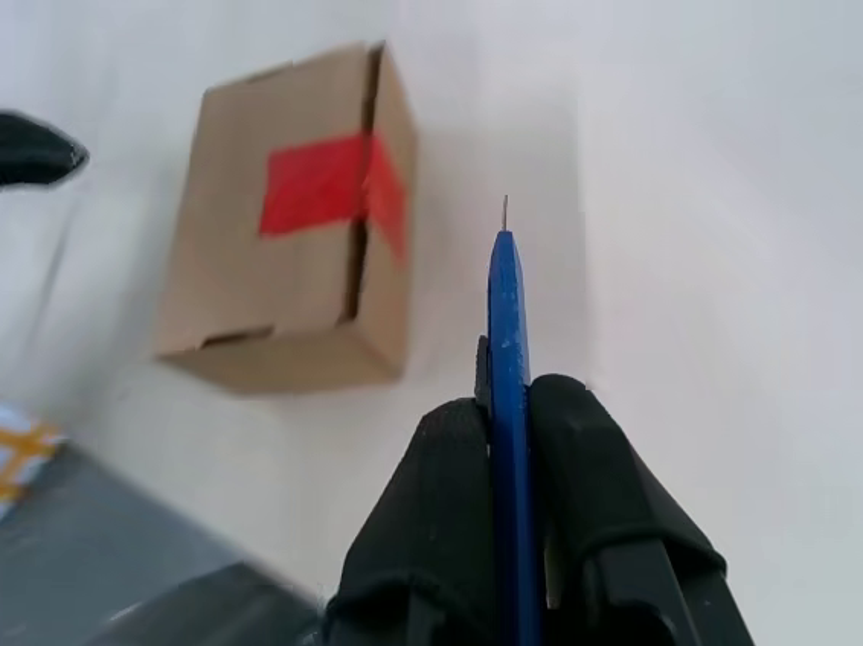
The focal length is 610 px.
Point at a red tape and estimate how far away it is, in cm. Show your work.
Location: (333, 182)
Edges: (268, 183), (404, 200)
Size in the image = √((404 - 268)² + (200 - 183)²) = 137 px
Actual size ≈ 6.0 cm
Distance = focal length × actual size / size in the image = 610 × 6.0 / 137 = 26.7 cm
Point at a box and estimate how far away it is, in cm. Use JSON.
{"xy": [285, 296], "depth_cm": 23.9}
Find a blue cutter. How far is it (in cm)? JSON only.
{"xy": [503, 351], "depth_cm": 9.1}
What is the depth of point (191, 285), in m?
0.26
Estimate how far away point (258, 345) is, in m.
0.24
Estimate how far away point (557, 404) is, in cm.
7.8
